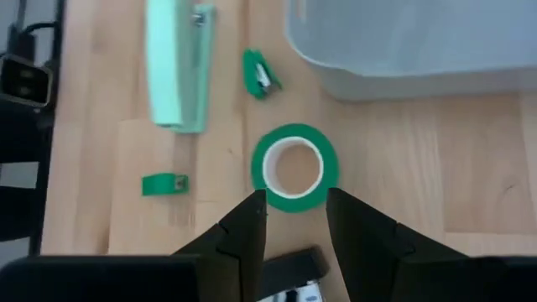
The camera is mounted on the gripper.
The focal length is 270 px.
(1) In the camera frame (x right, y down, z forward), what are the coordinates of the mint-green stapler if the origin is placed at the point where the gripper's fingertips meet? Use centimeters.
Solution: (-7.9, -11.8, 9.6)
